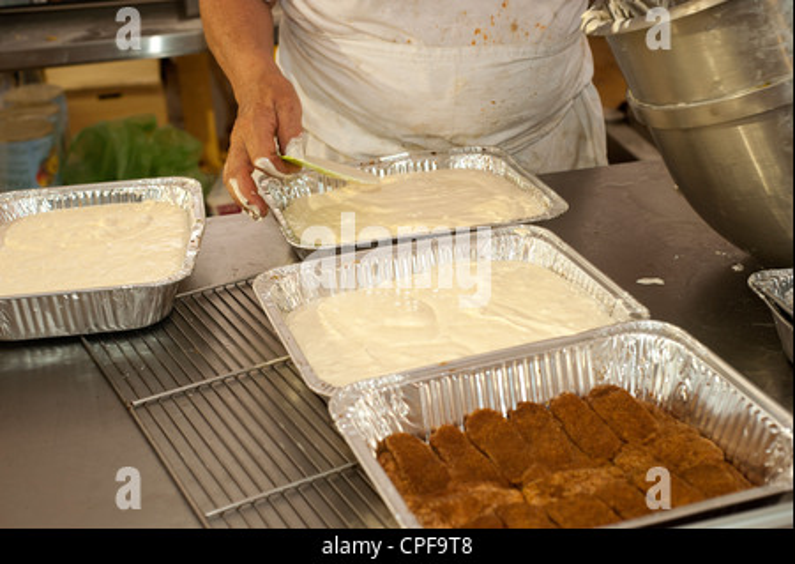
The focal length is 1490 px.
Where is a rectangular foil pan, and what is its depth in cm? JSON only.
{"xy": [421, 260], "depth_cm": 119.5}
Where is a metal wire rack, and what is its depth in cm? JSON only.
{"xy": [235, 418], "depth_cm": 103.6}
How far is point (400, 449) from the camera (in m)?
0.958
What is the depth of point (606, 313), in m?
1.120
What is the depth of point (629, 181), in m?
1.374
